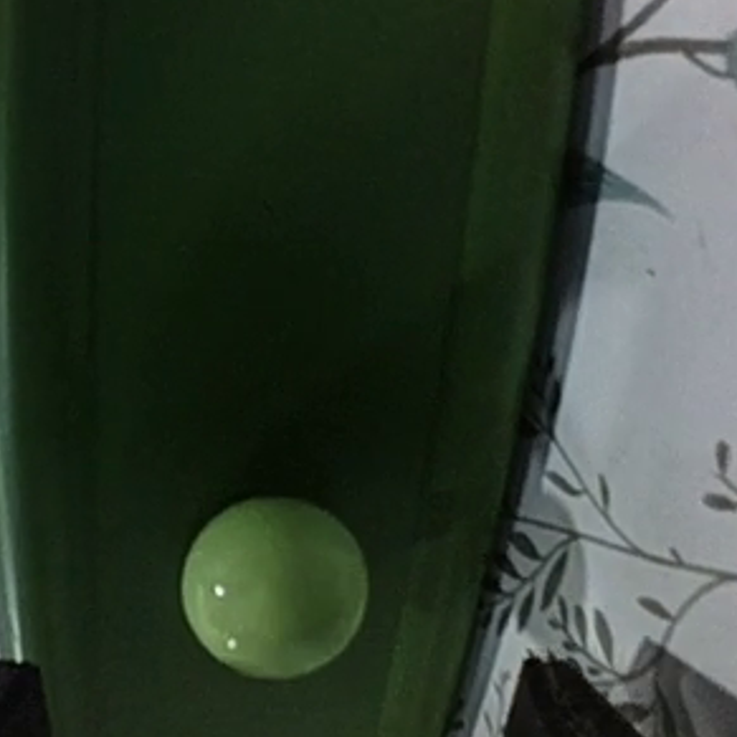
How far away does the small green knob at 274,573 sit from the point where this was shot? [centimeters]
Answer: Roughly 9.8 centimeters from the viewpoint.
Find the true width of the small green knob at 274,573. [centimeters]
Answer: I'd say 2.3 centimeters.
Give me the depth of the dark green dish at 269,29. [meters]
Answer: It's about 0.088 meters away.
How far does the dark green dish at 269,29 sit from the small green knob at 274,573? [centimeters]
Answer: It's about 6.2 centimeters.
